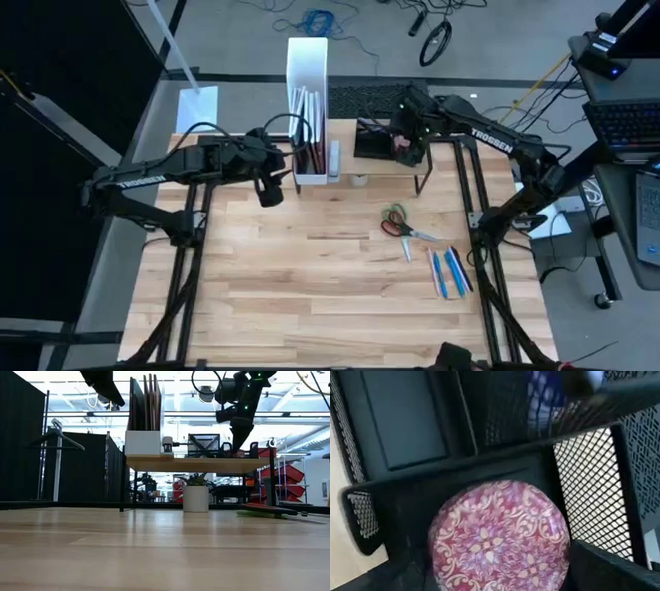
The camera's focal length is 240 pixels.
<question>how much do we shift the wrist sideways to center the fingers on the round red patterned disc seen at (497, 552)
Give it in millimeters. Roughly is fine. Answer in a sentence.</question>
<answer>With respect to the gripper tips, the lateral displacement of the round red patterned disc seen at (497, 552) is 2 millimeters left.</answer>
